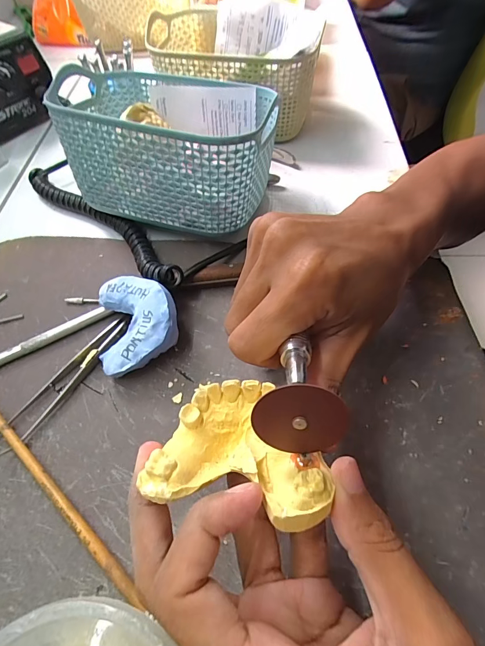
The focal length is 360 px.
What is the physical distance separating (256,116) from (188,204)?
4.44 inches

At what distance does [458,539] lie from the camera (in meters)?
0.186

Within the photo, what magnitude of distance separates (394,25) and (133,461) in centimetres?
101.2

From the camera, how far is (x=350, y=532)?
125 millimetres

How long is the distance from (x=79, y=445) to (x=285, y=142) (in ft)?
1.150

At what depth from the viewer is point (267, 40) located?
1.293 feet

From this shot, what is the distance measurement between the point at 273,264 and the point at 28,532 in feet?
0.628

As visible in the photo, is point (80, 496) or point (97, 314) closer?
point (80, 496)

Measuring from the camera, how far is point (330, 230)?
17.3 centimetres

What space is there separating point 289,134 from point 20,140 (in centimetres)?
29.8

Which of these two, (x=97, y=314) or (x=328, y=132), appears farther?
(x=328, y=132)

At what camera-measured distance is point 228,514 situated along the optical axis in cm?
12.0

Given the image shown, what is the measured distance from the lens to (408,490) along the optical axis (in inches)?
7.86

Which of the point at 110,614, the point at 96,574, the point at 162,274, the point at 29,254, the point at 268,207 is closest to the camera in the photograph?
the point at 110,614

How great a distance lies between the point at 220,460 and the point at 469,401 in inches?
6.59

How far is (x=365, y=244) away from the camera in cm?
17.6

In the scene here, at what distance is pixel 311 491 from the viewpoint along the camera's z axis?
12.6cm

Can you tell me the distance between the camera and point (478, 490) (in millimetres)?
198

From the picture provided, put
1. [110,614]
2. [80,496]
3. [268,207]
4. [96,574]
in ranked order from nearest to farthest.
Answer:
1. [110,614]
2. [96,574]
3. [80,496]
4. [268,207]

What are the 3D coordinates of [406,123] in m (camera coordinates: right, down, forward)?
(0.426, -0.516, 0.939)

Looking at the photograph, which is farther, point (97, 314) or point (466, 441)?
point (97, 314)

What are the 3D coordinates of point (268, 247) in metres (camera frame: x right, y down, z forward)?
(0.012, -0.034, 0.164)

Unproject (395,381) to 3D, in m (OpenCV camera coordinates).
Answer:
(0.099, 0.038, 0.235)
